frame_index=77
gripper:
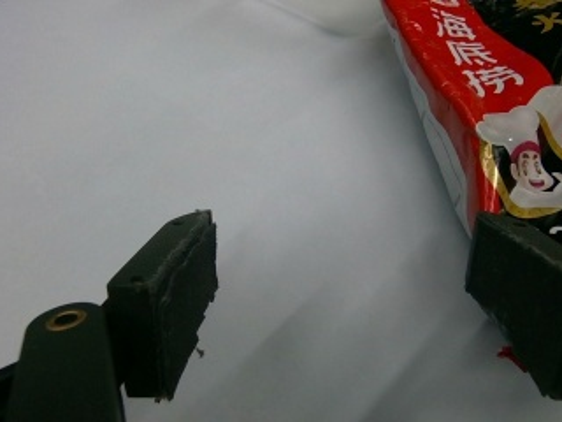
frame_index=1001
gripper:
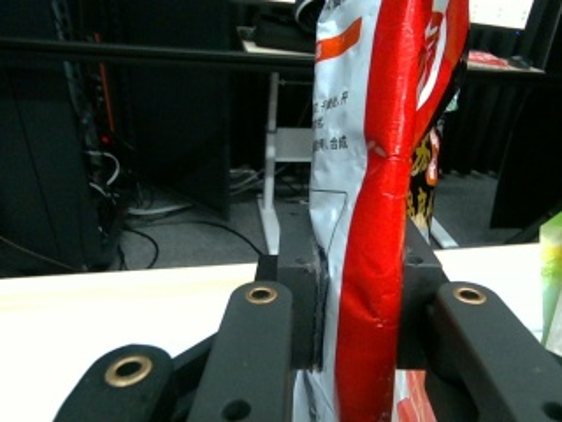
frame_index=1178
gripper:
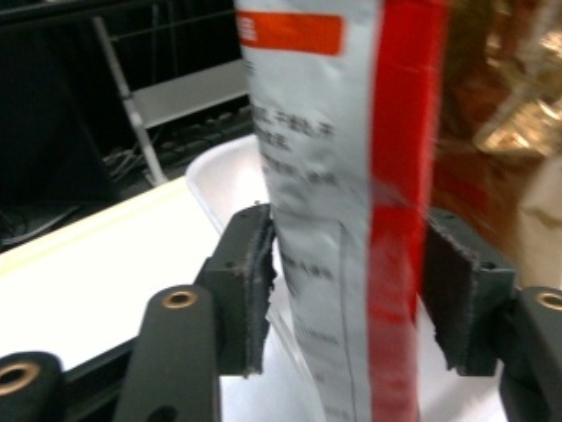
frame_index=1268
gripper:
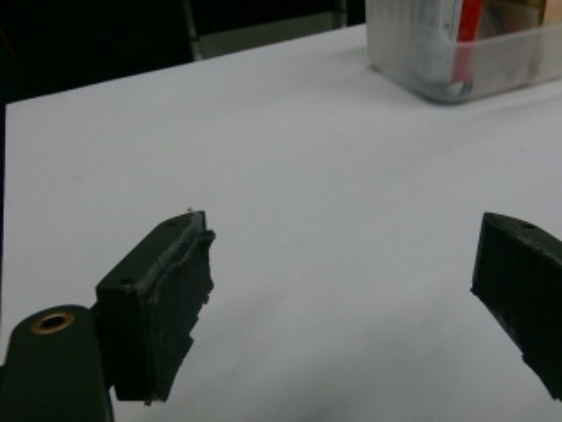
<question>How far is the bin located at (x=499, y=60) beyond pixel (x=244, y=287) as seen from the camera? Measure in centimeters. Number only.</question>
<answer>10.2</answer>
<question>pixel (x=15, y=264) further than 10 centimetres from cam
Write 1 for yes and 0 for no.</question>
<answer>1</answer>
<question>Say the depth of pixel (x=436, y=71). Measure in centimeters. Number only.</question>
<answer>28.8</answer>
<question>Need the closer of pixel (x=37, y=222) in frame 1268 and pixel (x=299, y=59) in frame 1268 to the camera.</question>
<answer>pixel (x=37, y=222) in frame 1268</answer>
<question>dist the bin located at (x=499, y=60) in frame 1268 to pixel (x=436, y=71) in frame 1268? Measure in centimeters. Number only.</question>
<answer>4.9</answer>
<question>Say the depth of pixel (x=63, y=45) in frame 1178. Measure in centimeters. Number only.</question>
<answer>127.4</answer>
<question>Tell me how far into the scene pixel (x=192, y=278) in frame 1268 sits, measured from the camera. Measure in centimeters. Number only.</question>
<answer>8.7</answer>
